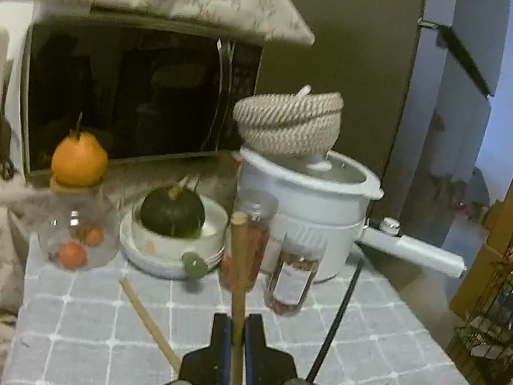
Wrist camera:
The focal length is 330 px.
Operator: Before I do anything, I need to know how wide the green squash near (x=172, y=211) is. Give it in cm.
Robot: Somewhere near 9.7 cm.
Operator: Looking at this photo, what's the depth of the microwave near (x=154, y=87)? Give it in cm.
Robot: That's 49.8 cm.
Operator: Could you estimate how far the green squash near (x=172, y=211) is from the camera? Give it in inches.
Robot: The depth is 18.4 in.
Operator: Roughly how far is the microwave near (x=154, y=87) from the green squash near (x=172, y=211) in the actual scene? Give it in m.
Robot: 0.222 m
